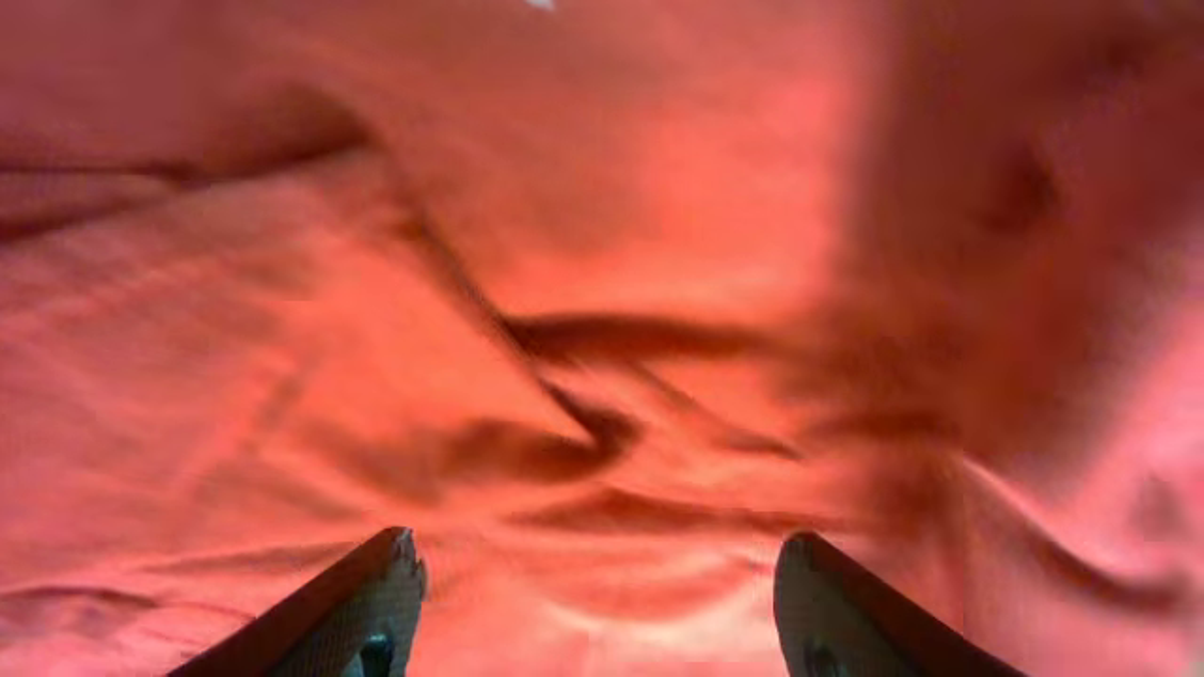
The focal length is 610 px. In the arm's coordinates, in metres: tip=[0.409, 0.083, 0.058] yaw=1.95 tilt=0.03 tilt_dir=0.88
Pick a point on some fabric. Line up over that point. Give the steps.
Fabric: pixel (612, 288)
Where the gripper would land: (594, 397)
Error right in the image ≈ 0.003 m
Error up in the image ≈ 0.025 m
Image right, in the arm's axes = (cos(yaw), sin(yaw)) = (cos(1.95), sin(1.95)) = (-0.370, 0.929)
Image up, in the arm's axes = (-sin(yaw), cos(yaw)) = (-0.929, -0.370)
Move = error right · image right + error up · image up = 0.003 · (-0.370, 0.929) + 0.025 · (-0.929, -0.370) = (-0.024, -0.006) m
New position = tip + move = (0.409, 0.083) + (-0.024, -0.006) = (0.385, 0.077) m
Length of the move = √((-0.024)² + (-0.006)²) = 0.025 m
Lined up already (within 0.02 m)? 0.025 ≥ 0.02, so no
